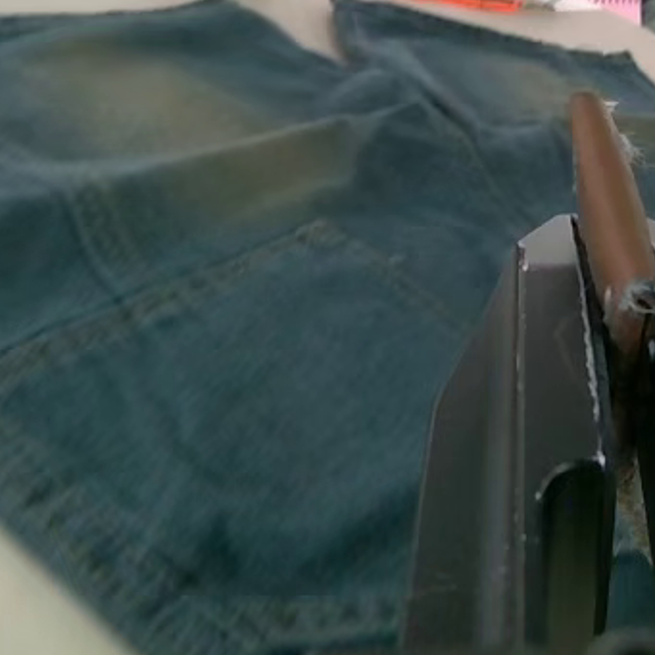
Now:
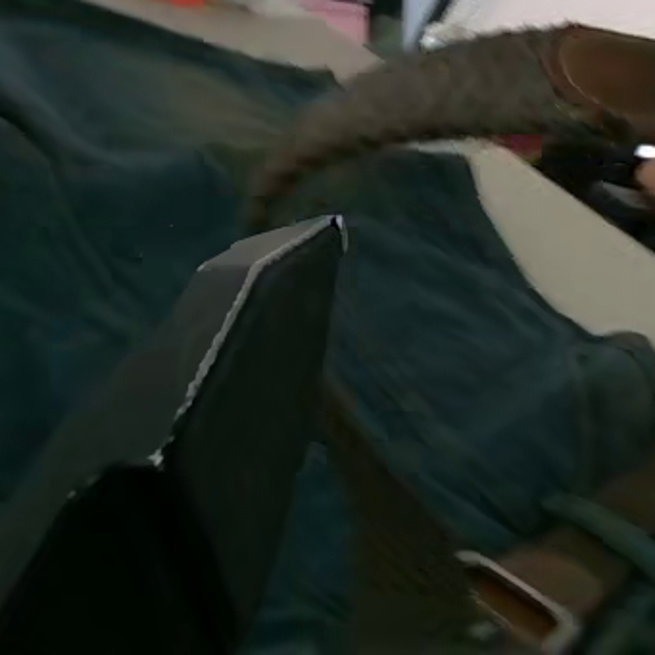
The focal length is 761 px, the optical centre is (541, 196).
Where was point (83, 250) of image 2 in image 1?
[496, 195]
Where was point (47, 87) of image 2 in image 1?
[445, 85]
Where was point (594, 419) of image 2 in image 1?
out of view
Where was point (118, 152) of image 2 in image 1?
[500, 127]
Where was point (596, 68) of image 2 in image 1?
moved
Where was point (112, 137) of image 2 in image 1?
[493, 117]
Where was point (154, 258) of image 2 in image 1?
[539, 200]
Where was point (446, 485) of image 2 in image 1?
out of view
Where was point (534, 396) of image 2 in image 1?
out of view
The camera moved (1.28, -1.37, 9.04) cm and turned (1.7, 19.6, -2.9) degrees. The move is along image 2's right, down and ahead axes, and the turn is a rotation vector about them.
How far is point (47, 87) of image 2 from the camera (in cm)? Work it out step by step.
Match in image 1: (445, 85)
Lens distortion: too large to triangulate
Depth ≈ 34.8 cm
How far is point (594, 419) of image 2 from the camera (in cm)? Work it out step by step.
Match in image 1: out of view, so can't triangulate
Depth ≈ 33.7 cm
